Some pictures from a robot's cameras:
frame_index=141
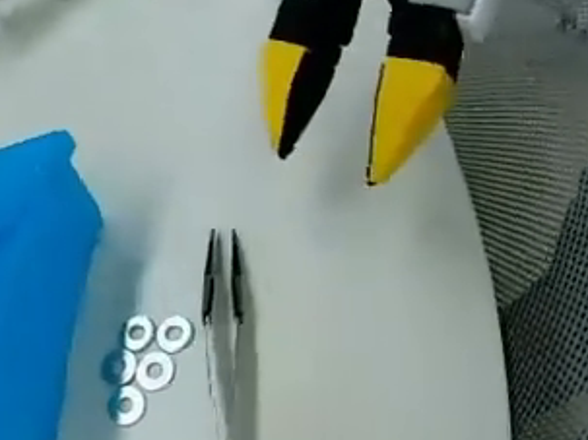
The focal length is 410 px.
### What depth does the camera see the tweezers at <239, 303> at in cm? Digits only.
15.8

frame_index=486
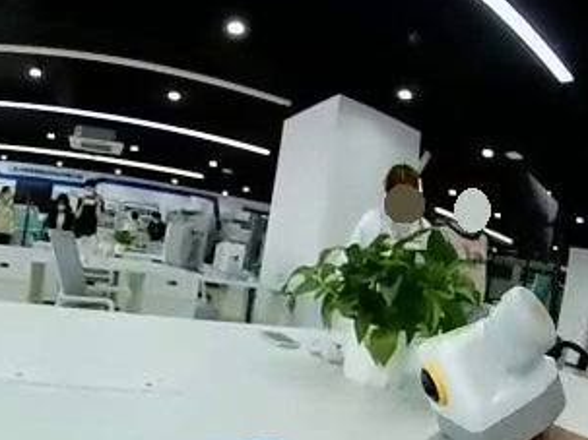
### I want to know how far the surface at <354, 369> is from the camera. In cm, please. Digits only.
82.0

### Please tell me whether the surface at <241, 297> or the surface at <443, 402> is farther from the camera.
surface at <241, 297>

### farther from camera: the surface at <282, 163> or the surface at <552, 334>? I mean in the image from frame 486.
surface at <282, 163>

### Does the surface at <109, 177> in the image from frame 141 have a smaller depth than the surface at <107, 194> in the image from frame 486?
yes

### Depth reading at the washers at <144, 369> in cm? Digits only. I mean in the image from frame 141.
14.4

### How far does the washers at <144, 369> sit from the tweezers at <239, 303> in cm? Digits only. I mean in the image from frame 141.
4.6

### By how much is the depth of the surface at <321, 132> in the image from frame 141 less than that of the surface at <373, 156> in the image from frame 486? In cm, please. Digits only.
334.4

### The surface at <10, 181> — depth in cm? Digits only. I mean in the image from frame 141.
17.7

